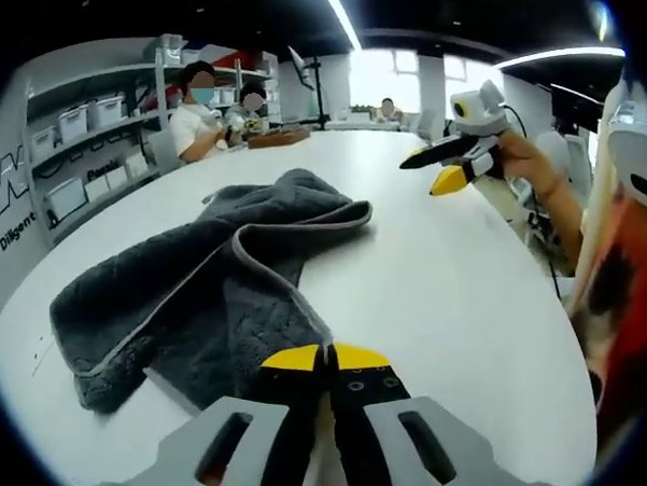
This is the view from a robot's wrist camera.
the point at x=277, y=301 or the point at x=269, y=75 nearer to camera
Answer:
Looks like the point at x=277, y=301.
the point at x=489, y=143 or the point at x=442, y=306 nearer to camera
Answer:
Looks like the point at x=442, y=306.
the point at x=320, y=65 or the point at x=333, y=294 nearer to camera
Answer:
Looks like the point at x=333, y=294.
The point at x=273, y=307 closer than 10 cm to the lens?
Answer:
No.
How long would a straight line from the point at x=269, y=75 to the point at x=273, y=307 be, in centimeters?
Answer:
It comes to 497.4 cm.
